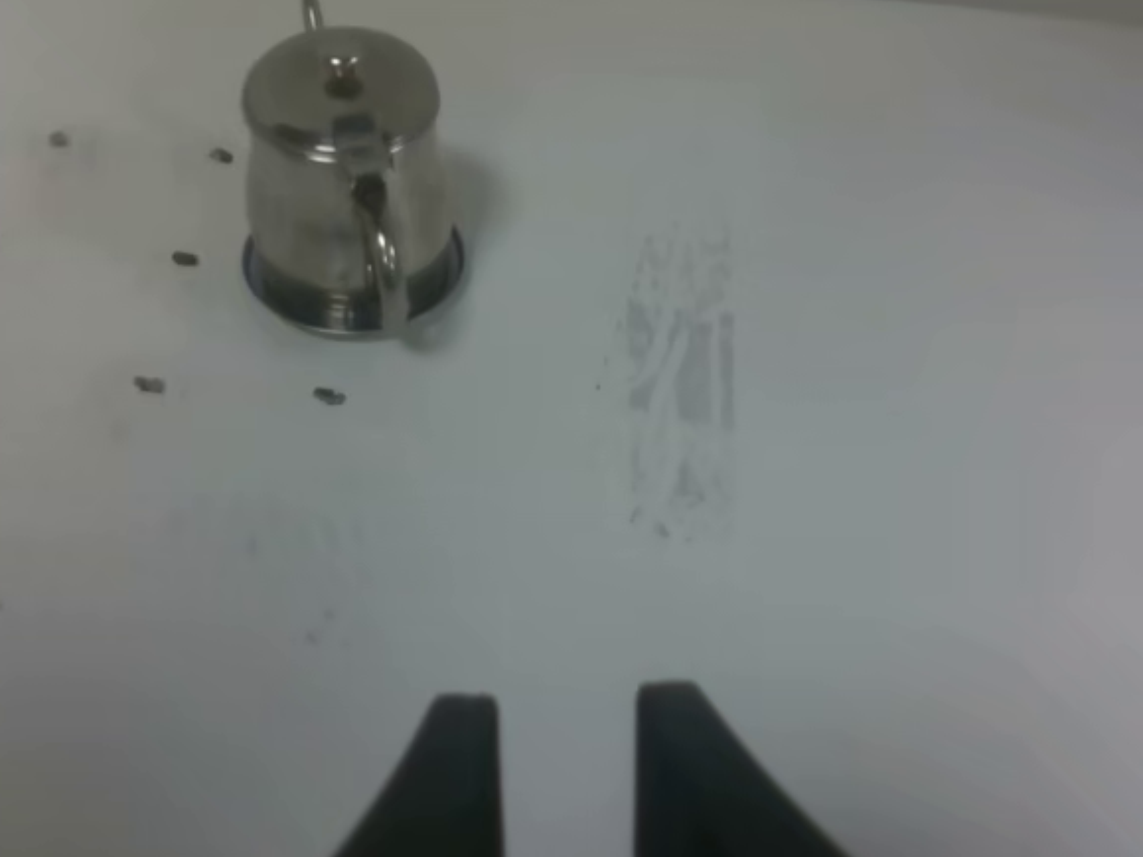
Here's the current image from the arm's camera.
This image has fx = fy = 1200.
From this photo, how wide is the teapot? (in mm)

72

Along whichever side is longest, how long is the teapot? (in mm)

117

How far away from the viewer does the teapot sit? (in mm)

426

